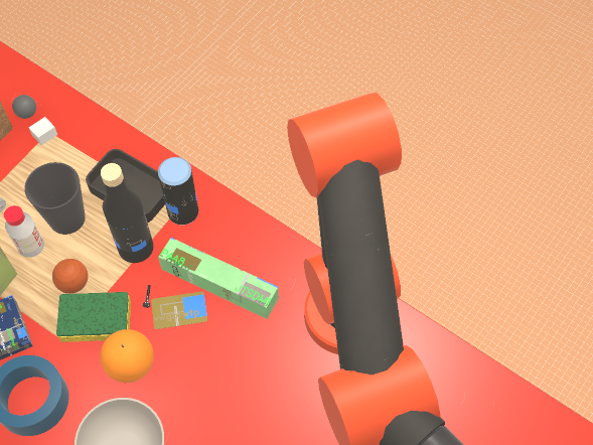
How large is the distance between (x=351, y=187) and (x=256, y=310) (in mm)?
413

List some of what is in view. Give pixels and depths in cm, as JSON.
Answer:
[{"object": "bottle", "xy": [23, 232], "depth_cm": 136.0}]

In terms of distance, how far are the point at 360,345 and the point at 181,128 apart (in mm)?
1526

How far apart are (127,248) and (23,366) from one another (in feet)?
0.80

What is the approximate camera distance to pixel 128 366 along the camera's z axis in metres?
1.26

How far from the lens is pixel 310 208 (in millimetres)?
2276

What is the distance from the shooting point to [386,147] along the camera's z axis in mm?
1032

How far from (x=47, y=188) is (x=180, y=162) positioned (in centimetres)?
24.4

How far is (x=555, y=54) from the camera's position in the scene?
2539 mm

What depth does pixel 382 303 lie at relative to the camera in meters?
0.99

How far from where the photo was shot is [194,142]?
2378 millimetres

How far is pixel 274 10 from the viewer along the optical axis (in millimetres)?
2616

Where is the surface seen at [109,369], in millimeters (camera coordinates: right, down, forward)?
(-279, 220, 1272)

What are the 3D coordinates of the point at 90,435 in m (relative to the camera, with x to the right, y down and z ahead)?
(-0.306, 0.315, 1.258)

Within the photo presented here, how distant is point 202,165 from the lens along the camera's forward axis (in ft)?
7.68
